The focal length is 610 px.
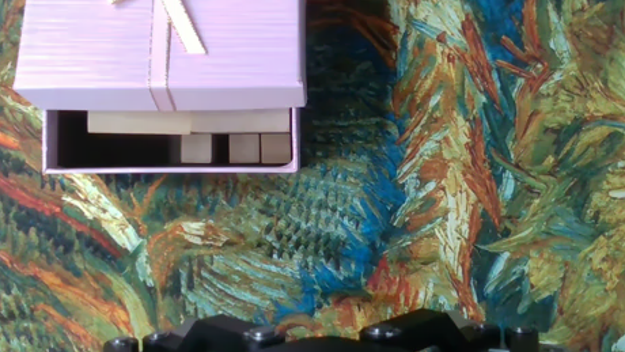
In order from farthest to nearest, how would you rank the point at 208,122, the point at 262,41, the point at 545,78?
the point at 545,78 > the point at 208,122 > the point at 262,41

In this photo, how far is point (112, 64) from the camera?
320 mm

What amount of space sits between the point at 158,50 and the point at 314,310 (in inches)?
7.86

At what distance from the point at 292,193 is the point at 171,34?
140mm

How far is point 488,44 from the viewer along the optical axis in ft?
1.356

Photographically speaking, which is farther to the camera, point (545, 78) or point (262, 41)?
point (545, 78)

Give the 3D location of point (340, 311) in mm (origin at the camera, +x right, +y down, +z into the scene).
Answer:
(19, 91, 416)

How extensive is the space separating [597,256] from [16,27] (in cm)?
41.8

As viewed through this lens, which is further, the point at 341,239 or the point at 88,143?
the point at 341,239

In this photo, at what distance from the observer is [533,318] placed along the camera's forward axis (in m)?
0.417

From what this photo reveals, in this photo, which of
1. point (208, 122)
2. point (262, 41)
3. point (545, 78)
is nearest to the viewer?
point (262, 41)

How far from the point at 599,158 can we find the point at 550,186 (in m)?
0.039

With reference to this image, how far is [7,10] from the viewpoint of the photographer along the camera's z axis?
411 millimetres

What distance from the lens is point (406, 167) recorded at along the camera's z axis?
0.414 meters

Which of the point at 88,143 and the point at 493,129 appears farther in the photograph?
the point at 493,129

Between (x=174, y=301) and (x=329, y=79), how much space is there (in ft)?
0.594

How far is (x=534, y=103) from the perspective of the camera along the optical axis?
414 mm

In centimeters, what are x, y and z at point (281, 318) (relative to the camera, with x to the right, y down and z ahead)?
(-2.0, 9.5, 41.6)

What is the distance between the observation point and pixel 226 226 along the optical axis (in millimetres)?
416

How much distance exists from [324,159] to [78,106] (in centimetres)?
15.8

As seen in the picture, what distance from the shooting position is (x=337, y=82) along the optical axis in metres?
0.414

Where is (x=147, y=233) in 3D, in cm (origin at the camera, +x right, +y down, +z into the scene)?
(-11.0, 3.8, 41.7)

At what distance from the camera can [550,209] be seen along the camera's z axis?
0.415 metres
